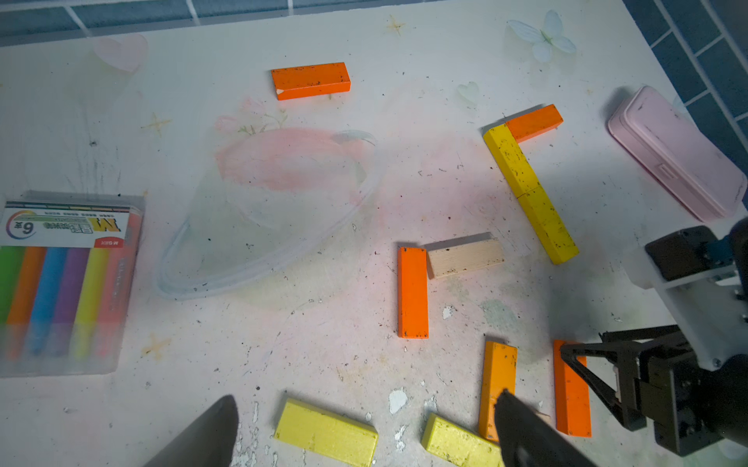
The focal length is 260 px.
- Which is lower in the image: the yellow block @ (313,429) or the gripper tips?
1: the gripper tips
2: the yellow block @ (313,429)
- 2: the yellow block @ (313,429)
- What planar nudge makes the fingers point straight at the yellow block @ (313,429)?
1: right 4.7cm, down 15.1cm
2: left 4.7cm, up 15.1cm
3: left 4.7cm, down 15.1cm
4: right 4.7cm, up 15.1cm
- 3: left 4.7cm, down 15.1cm
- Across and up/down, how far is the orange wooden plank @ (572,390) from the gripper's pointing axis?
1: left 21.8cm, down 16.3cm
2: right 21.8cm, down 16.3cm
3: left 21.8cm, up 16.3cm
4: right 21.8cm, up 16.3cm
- 2: right 21.8cm, down 16.3cm
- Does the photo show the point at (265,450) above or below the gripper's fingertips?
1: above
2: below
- 2: below
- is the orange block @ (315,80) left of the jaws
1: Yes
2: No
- 1: Yes
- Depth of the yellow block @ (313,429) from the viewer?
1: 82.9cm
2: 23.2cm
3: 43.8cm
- 2: 23.2cm
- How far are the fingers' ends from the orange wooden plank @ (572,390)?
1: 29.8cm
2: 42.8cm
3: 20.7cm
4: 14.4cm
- 1: 29.8cm
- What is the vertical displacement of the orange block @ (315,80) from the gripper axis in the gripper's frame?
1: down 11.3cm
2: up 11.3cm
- 2: up 11.3cm
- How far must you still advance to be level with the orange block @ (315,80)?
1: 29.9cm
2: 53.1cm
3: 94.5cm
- 1: 29.9cm
